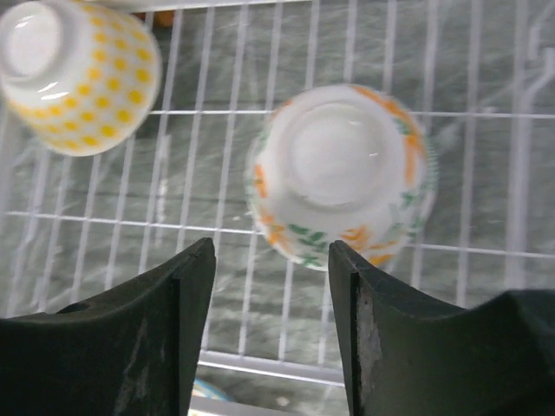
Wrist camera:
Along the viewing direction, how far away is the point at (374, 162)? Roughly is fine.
7 inches
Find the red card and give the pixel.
I can't spot any red card.
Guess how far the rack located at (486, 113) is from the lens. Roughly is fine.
10 inches
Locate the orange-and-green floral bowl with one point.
(342, 169)
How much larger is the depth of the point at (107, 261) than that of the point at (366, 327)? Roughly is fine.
8 inches
